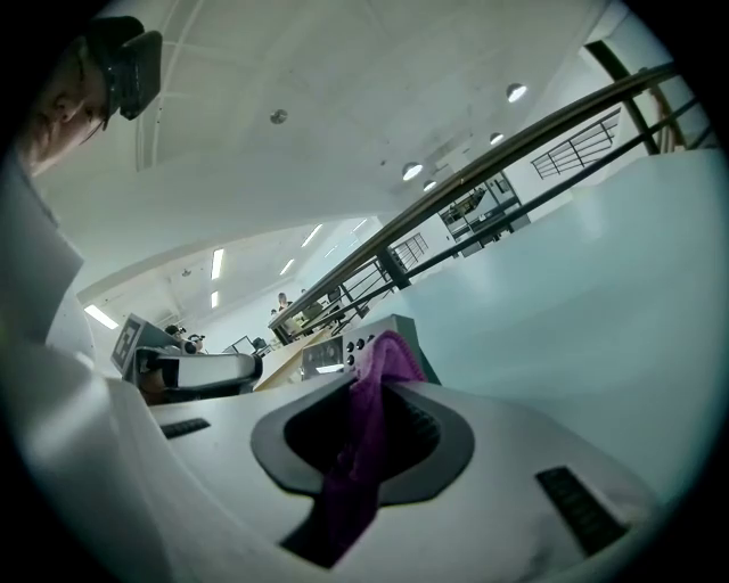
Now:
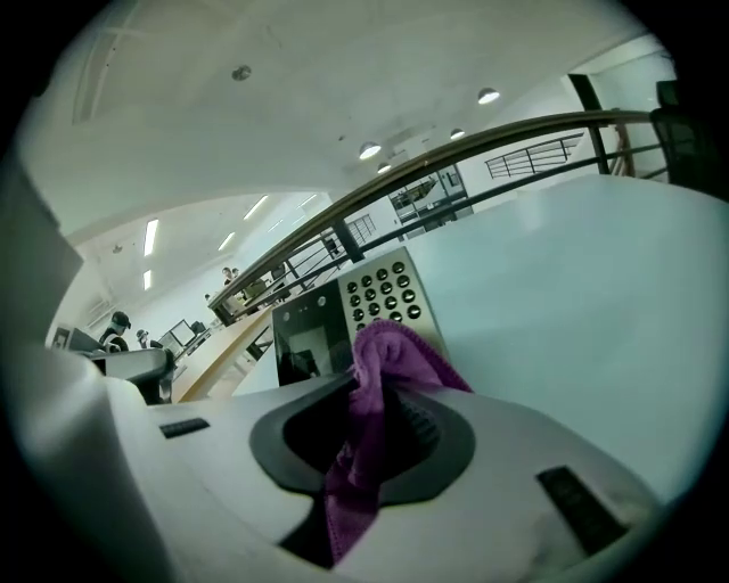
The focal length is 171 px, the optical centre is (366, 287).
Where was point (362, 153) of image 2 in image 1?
[405, 174]
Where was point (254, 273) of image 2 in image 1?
[310, 298]
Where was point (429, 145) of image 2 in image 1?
[471, 155]
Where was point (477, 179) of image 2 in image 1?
[527, 182]
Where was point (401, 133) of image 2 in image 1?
[441, 148]
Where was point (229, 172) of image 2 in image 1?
[284, 207]
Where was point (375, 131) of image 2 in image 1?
[414, 150]
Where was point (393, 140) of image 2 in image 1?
[434, 156]
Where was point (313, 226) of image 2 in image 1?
[359, 255]
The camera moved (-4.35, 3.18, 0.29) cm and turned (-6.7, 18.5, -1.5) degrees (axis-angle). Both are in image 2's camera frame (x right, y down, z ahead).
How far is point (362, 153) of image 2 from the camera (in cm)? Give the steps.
In image 1: (405, 174)
Lens distortion: too large to triangulate
Depth by eye: about 312.9 cm
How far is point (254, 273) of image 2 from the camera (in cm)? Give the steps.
In image 1: (310, 298)
Lens distortion: too large to triangulate
Depth by eye: about 102.4 cm
